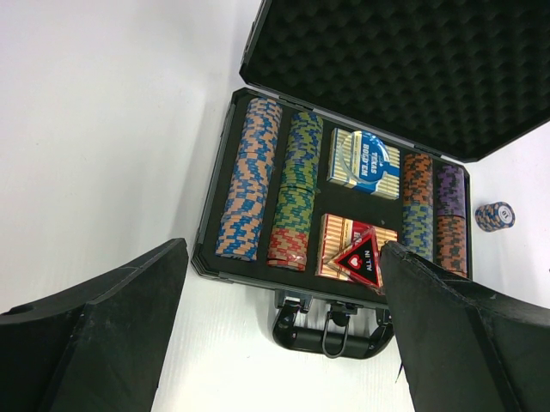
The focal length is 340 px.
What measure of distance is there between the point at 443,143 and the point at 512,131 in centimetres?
7.7

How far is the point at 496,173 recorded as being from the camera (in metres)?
0.55

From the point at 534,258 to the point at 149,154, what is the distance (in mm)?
587

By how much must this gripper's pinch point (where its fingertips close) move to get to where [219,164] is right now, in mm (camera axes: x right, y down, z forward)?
(-62, -62, 192)

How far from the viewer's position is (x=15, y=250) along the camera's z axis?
304 millimetres

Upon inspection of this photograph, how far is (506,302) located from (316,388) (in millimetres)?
330

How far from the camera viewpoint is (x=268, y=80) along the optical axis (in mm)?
372

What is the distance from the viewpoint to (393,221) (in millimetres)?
391

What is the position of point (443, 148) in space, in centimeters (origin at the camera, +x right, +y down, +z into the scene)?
(21.6, -7.6, 43.9)

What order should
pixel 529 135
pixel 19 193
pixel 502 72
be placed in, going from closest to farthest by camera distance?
pixel 19 193 → pixel 502 72 → pixel 529 135

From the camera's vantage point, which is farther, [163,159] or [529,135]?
[529,135]

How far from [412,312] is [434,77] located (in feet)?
1.08

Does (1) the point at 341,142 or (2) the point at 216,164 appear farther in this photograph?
(1) the point at 341,142

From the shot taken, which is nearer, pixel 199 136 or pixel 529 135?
pixel 199 136

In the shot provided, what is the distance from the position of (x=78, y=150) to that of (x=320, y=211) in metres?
0.26

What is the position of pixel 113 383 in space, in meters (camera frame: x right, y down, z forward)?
(-0.044, 0.047, 0.087)

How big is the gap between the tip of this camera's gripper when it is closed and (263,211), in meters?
0.19

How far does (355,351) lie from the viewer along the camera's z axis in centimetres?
36.8

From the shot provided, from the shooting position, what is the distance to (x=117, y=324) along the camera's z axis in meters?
0.09

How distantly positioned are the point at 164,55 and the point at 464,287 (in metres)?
0.42

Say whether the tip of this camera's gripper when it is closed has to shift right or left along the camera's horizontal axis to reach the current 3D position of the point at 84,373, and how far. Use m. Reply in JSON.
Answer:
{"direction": "left", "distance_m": 0.045}

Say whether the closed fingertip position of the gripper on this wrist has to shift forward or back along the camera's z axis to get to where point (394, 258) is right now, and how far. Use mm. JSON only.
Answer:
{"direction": "back", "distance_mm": 20}

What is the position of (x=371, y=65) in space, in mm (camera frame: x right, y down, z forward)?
(98, -150, 354)

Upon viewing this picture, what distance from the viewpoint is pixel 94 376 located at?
7.9 cm

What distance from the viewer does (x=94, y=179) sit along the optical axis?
0.34 m

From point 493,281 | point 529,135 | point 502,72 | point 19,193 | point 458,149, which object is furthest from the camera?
point 529,135

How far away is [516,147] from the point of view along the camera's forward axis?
1.923 ft
